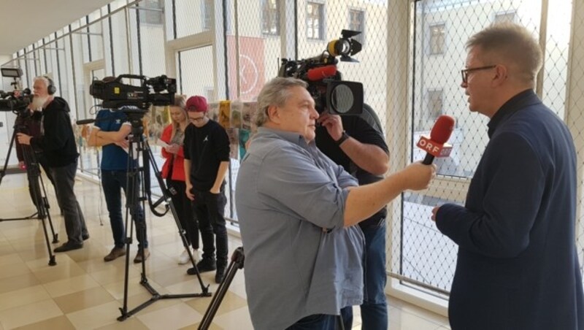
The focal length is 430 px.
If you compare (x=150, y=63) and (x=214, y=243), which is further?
(x=150, y=63)

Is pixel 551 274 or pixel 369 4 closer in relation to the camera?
pixel 551 274

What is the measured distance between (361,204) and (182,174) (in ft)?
9.07

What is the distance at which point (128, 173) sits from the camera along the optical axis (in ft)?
9.20

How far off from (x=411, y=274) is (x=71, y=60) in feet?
25.8

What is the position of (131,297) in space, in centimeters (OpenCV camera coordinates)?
(-118, 97, 311)

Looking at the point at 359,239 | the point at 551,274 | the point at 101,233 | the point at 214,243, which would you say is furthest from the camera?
the point at 101,233

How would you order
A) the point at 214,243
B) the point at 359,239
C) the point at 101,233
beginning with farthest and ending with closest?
the point at 101,233
the point at 214,243
the point at 359,239

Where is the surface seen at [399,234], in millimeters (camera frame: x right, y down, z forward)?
(763, 494, 3018)

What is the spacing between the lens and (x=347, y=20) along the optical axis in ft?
10.9

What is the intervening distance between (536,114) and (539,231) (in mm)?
305

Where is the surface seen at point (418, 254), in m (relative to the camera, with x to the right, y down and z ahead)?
(0.91, 0.64, 3.06)

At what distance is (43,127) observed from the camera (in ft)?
12.5

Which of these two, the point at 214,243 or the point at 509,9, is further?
the point at 214,243

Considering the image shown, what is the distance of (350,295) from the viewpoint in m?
1.29

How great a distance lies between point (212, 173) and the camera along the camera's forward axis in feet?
10.6

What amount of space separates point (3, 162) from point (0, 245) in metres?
7.52

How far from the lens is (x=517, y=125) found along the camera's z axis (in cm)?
110

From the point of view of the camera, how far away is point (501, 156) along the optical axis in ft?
3.58

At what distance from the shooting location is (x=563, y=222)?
115 centimetres

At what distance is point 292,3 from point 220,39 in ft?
3.59

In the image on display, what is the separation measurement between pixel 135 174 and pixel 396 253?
1.88 m

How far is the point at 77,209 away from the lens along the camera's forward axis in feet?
13.9
